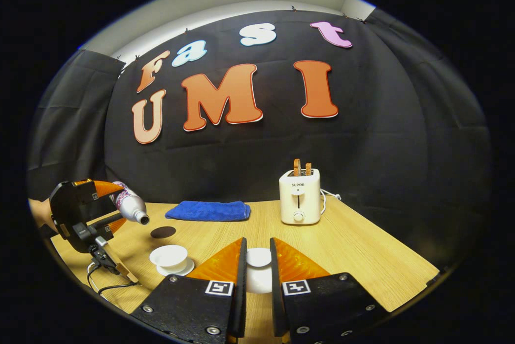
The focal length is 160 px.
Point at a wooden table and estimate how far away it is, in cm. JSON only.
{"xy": [358, 255], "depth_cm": 22.7}
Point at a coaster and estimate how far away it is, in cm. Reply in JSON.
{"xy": [163, 232], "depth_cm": 43.2}
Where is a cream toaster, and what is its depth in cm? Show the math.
Location: (299, 196)
Edge pixels: (279, 193), (321, 191)
Span in pixels = sqrt((321 - 279)**2 + (193 - 191)**2) = 42 px
Real span ~ 11.7 cm
Distance from the camera = focal length * real span / span in pixels = 160 * 11.7 / 42 = 44.6 cm
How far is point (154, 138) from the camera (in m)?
0.704
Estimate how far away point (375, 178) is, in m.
0.518
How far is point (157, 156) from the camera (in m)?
0.725
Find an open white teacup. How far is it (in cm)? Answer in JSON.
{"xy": [169, 256], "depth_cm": 22.4}
